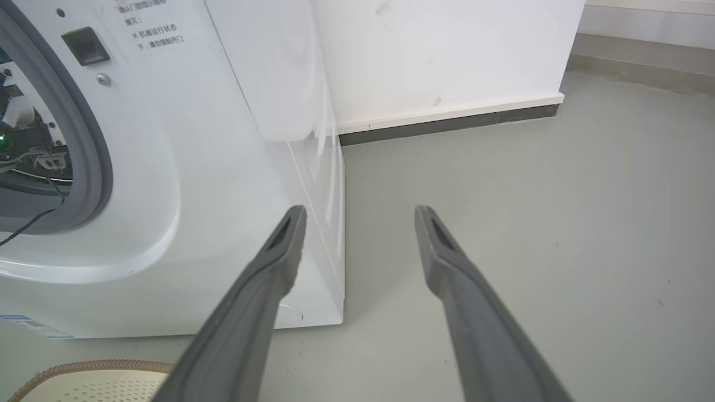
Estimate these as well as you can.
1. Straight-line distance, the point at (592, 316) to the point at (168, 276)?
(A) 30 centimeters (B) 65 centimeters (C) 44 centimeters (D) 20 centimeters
(B) 65 centimeters
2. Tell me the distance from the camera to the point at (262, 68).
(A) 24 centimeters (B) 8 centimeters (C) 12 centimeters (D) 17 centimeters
(A) 24 centimeters
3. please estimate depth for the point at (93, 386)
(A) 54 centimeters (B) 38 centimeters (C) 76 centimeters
(B) 38 centimeters
